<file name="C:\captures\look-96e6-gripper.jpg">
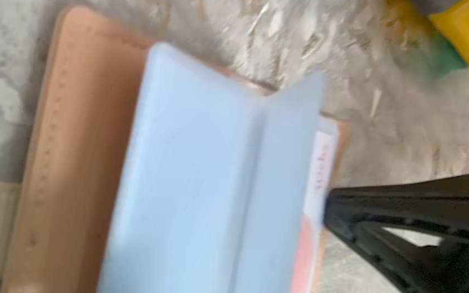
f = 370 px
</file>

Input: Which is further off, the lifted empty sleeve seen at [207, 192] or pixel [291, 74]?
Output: pixel [291, 74]
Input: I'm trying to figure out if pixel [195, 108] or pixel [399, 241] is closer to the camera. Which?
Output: pixel [195, 108]
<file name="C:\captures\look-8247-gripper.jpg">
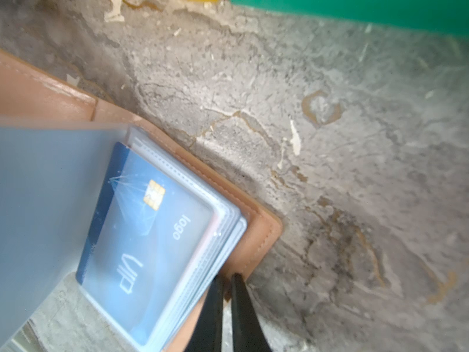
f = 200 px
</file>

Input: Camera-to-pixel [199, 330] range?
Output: approx. 0.063 m
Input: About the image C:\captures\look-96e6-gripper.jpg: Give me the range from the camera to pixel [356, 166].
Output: approx. 0.228 m
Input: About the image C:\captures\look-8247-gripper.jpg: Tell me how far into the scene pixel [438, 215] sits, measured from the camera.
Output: approx. 0.070 m
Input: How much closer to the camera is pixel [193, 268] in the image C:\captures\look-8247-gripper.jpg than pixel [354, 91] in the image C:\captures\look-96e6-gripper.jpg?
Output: 0.124 m
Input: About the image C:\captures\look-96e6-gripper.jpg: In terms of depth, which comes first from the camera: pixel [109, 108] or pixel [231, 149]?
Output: pixel [109, 108]
